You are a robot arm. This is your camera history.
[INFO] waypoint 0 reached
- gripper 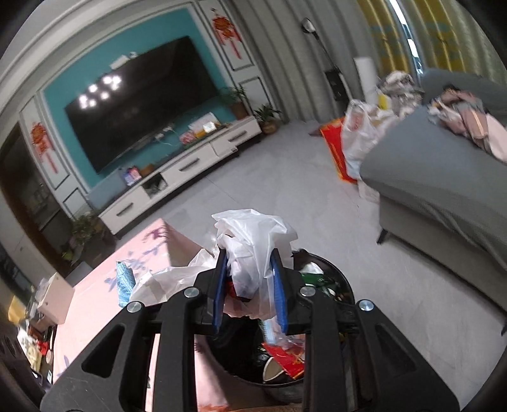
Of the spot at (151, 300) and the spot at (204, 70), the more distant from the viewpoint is the spot at (204, 70).
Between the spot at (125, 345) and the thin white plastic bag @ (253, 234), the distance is 87 millimeters.
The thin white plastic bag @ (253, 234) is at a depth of 110 millimeters.
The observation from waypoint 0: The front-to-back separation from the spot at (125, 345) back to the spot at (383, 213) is 524 millimeters.
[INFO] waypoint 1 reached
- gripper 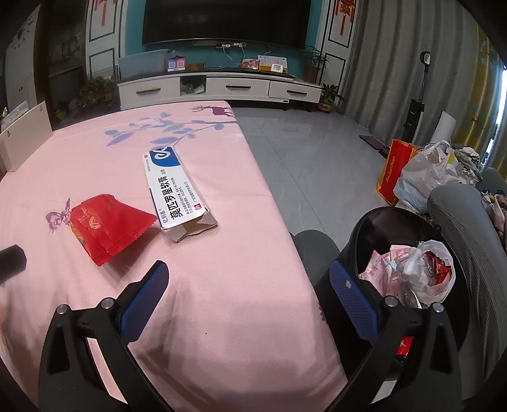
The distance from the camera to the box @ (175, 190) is 169 millimeters.
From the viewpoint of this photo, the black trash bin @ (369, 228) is 204 millimeters away.
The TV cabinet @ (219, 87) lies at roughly 1551 millimeters from the camera.
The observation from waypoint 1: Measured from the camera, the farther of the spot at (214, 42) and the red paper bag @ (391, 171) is the spot at (214, 42).
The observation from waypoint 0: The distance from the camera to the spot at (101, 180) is 1752 millimeters.
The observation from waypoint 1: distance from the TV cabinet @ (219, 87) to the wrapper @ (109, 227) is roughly 1819 millimeters
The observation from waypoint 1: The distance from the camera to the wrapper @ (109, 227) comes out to 120 millimeters.
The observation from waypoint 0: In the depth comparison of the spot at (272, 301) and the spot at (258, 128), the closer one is the spot at (272, 301).
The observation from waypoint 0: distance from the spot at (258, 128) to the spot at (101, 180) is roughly 1951 millimeters
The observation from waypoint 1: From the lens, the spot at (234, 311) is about 121 millimeters away.
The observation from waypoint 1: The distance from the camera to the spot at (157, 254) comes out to 145 millimeters.
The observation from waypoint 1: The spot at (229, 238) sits 167 millimeters from the camera.
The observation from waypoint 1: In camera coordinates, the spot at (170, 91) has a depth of 1436 millimeters.
